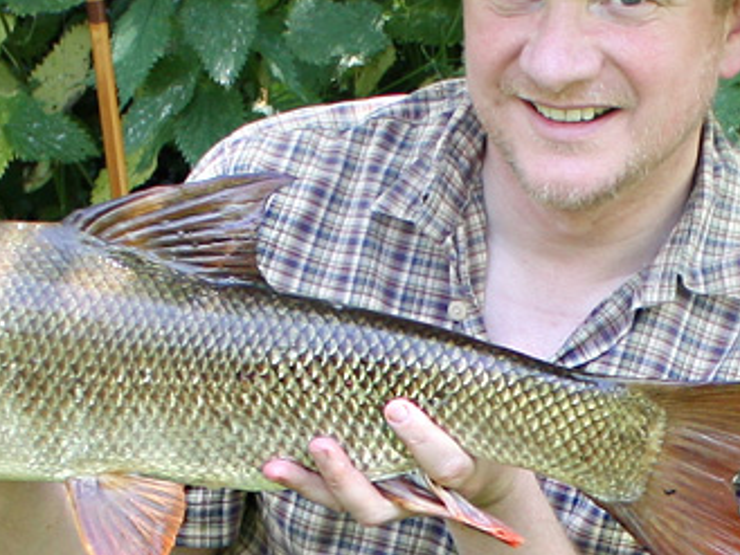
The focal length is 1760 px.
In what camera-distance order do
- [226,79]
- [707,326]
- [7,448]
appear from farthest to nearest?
[226,79], [707,326], [7,448]

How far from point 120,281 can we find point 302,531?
53cm

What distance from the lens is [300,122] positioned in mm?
2488

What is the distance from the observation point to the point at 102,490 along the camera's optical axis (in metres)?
1.98

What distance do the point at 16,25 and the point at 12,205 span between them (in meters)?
0.47

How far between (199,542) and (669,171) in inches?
31.6

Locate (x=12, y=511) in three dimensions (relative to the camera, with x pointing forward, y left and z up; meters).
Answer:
(2.15, 0.44, -0.29)

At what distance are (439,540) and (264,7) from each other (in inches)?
65.5

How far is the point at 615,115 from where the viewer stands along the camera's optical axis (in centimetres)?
219

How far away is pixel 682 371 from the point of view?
225 centimetres

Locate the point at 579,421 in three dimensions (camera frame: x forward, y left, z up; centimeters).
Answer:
(195, -23, -16)

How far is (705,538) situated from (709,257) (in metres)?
0.44

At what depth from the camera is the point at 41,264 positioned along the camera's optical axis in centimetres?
191

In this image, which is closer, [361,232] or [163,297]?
[163,297]

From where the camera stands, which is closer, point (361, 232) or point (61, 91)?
point (361, 232)

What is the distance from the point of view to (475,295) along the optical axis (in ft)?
7.71

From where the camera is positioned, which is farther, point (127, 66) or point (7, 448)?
point (127, 66)

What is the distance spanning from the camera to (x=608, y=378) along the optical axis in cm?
196

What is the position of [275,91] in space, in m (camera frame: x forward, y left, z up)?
(3.60, 0.19, 0.38)

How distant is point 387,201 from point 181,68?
121cm

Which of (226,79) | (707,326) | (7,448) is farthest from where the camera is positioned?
(226,79)

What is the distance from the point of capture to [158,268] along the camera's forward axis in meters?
1.95

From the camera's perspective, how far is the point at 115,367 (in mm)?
1927
